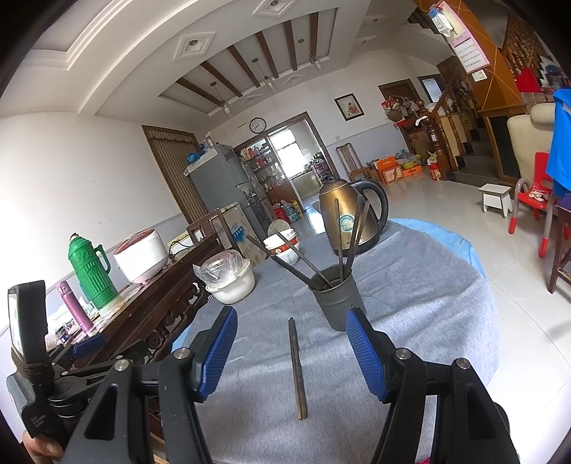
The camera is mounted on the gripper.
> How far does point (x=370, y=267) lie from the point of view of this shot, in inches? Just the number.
20.6
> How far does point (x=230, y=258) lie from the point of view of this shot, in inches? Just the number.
27.5
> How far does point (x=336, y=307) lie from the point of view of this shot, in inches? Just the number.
14.0
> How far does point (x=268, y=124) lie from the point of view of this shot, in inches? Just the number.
166.1
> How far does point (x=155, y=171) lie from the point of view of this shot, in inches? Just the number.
89.8
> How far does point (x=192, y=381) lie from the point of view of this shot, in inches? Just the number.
2.6
